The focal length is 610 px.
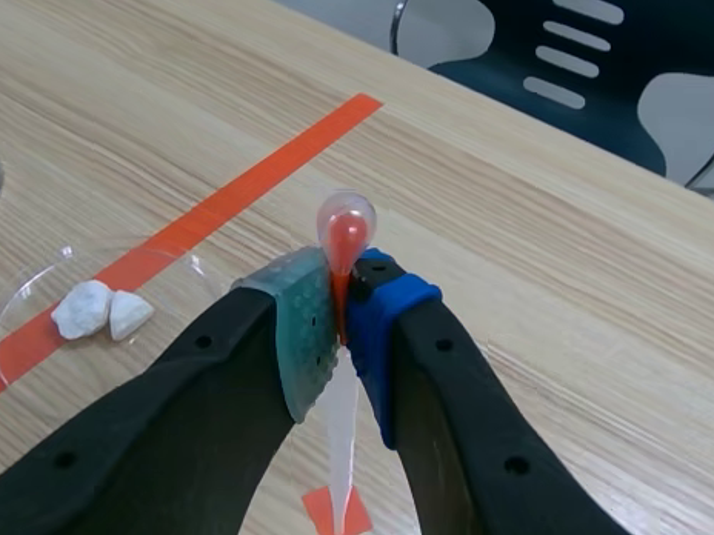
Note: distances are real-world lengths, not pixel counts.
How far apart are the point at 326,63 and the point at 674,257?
267 mm

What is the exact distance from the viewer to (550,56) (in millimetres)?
961

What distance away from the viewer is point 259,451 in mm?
100

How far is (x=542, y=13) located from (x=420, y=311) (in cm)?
93.8

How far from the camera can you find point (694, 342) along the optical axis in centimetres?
29.5

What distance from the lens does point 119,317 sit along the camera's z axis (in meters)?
0.26

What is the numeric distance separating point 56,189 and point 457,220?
21.2 centimetres

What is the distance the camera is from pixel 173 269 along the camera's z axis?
0.952ft

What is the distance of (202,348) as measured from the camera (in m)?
0.09

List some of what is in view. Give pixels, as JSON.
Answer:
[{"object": "pipette", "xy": [343, 440]}]

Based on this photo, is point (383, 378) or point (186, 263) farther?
point (186, 263)

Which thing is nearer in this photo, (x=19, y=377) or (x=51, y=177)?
(x=19, y=377)

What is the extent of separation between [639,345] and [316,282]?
234 mm

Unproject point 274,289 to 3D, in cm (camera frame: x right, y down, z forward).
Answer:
(-1.4, 0.4, 10.2)

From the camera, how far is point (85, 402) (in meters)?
0.24

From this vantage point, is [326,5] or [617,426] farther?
[326,5]

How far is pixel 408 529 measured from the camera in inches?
8.62

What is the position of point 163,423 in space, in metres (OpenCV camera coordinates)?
(-0.023, 0.019, 0.074)
